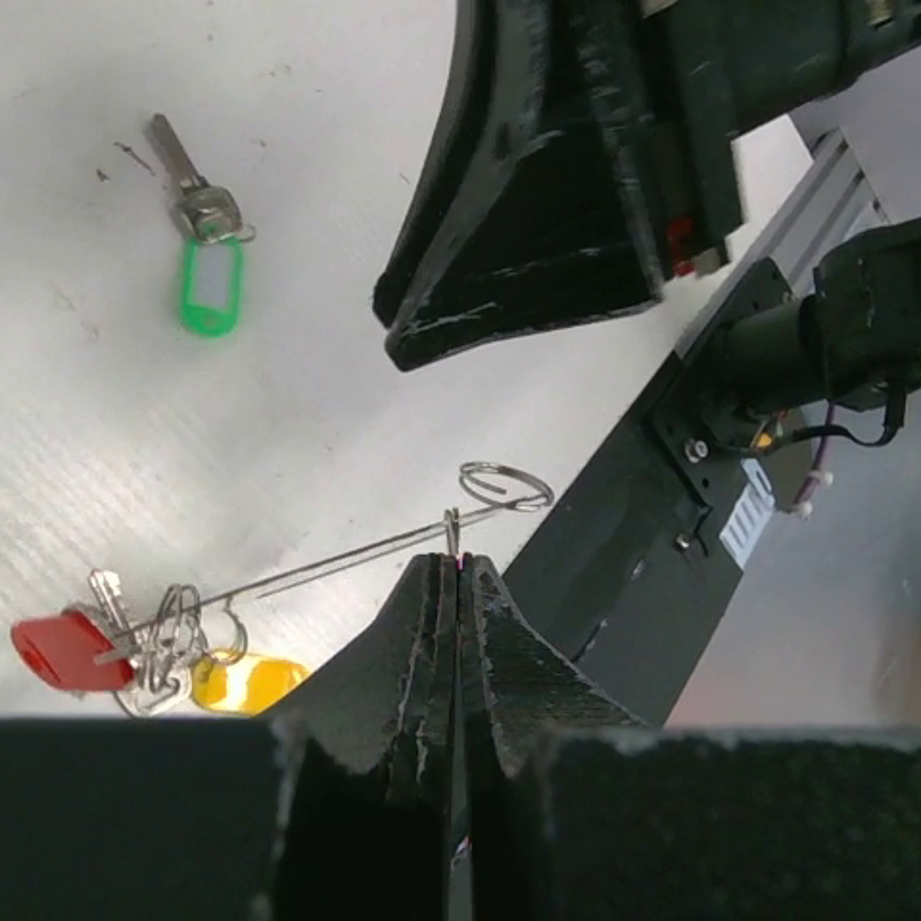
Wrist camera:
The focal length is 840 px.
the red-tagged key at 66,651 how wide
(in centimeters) About 3.1 centimeters, judging by the image.
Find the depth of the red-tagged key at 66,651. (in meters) Around 0.264 meters.
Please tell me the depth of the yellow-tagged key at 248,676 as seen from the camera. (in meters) 0.303 meters from the camera.
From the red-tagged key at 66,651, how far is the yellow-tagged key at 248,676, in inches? It comes to 2.5 inches.
